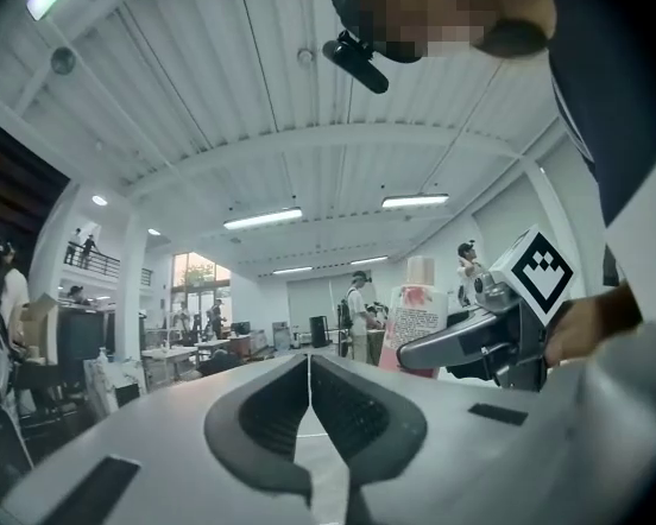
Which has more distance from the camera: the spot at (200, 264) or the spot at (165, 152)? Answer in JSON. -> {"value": "spot at (200, 264)"}
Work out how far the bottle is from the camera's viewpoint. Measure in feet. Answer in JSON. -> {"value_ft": 0.6}
